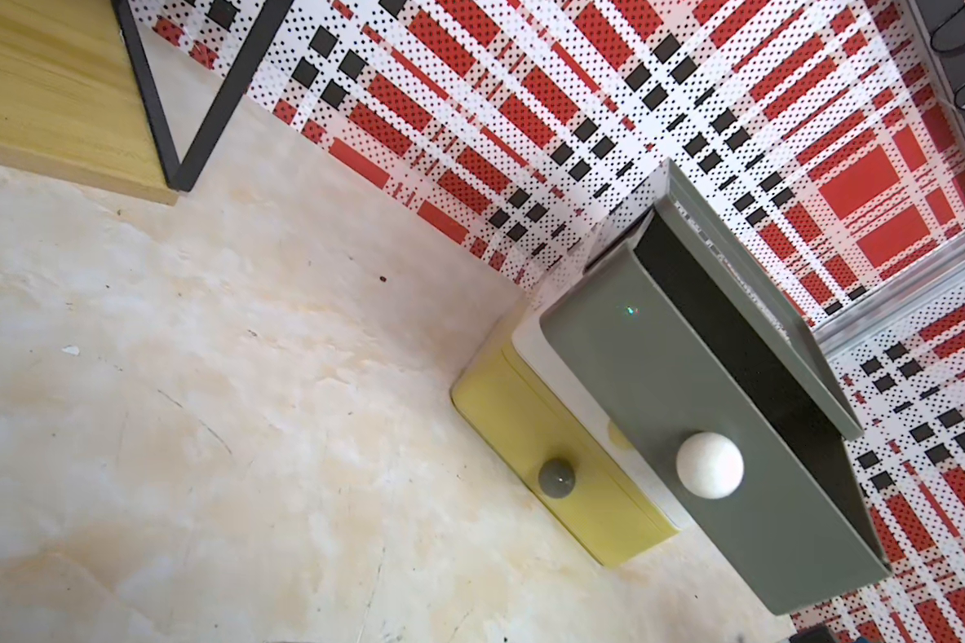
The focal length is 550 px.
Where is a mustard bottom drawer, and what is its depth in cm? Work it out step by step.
Location: (502, 397)
Opposite edges: (476, 355), (635, 554)
Size in the image = sqrt((635 - 476)^2 + (554 - 355)^2) = 255 px
True size: about 20.0 cm
Distance from the camera = focal length * true size / size in the image = 550 * 20.0 / 255 = 43.1 cm
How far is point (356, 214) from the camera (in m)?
0.505
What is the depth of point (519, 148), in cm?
59.6
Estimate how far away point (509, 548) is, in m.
0.398
